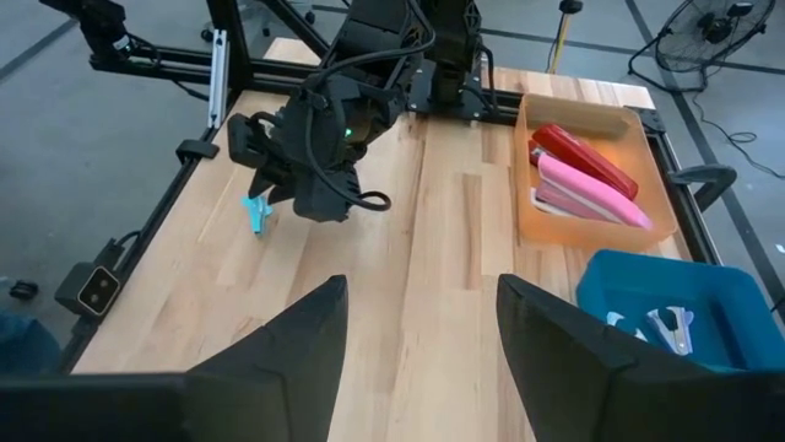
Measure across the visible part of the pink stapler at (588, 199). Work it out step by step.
True span ≈ 15.3 cm
Opposite edges: (539, 175), (647, 229)
Span in the image = √((647 - 539)² + (229 - 175)²) = 121 px
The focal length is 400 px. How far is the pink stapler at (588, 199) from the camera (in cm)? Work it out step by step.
Depth = focal length × true span / span in the image = 400 × 15.3 / 121 = 50.6 cm
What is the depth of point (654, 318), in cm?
47.3
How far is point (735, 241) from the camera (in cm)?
165.8
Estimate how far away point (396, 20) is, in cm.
36.7
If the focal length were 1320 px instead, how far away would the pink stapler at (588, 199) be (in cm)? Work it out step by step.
Depth = focal length × true span / span in the image = 1320 × 15.3 / 121 = 166.9 cm
